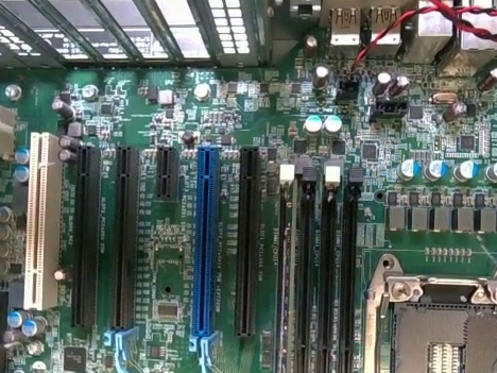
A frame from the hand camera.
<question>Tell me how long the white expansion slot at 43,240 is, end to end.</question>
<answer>~3.3 inches</answer>
